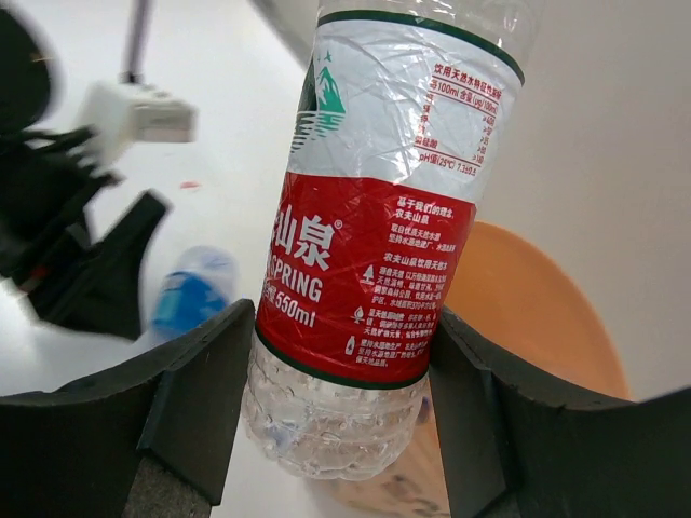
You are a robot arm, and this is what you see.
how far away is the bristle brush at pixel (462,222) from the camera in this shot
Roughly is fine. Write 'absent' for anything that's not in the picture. absent
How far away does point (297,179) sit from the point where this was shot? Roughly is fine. 4 inches.
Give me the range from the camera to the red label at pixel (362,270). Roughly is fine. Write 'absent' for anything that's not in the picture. 4 inches, roughly.
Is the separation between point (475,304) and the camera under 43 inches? Yes.
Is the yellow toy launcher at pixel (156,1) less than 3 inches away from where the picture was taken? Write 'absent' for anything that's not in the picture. absent
